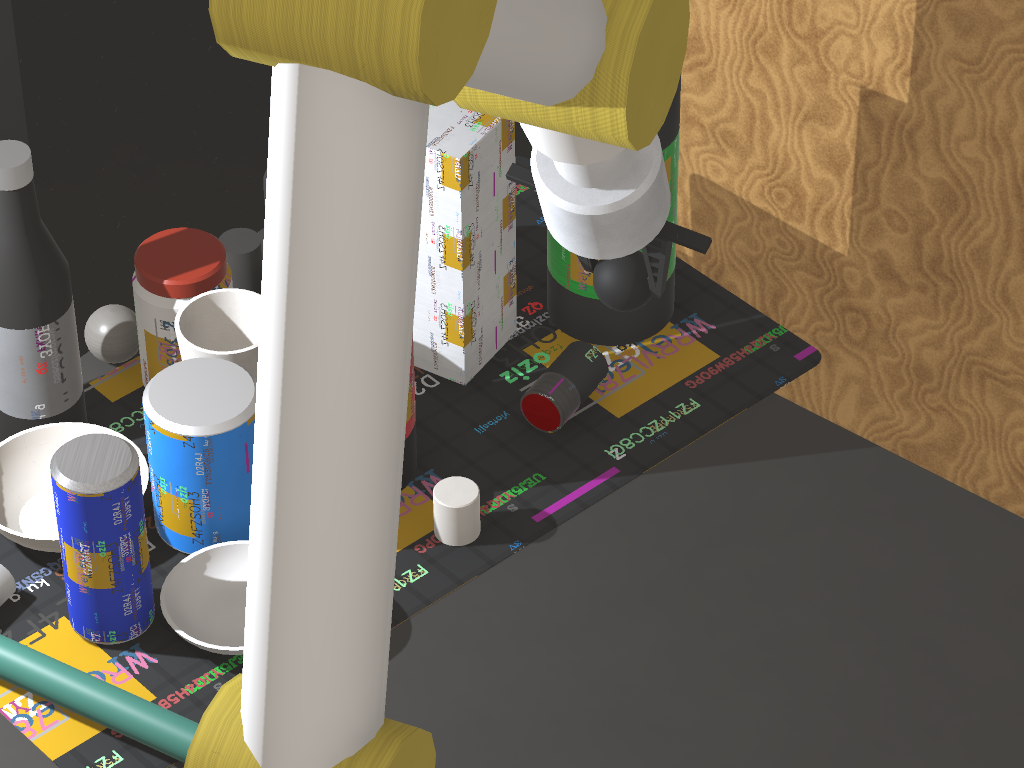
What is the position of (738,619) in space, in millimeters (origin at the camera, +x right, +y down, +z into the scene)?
(141, 146, 2082)

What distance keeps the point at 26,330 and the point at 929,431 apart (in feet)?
2.548

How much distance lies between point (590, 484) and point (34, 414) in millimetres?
363

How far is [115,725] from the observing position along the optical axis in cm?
199.6

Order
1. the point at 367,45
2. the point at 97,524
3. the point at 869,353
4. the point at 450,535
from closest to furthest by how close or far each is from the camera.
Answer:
the point at 367,45
the point at 97,524
the point at 450,535
the point at 869,353

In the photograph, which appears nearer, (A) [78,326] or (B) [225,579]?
(B) [225,579]

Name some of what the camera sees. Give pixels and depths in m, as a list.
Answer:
- ball (112, 334): 2.247 m

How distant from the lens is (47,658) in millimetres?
2025

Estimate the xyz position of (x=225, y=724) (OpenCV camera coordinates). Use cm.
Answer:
(-14.8, 17.6, 172.8)

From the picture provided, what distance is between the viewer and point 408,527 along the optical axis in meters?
2.148

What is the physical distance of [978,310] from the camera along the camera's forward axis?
8.103 ft

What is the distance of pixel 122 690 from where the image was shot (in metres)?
2.006

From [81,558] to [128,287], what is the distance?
155.3cm

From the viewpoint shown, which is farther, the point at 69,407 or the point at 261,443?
the point at 69,407

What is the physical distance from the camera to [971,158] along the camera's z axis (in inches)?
94.26

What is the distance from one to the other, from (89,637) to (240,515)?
4.89 inches

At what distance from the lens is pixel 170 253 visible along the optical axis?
218.9 cm

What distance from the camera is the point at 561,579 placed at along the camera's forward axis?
6.925ft
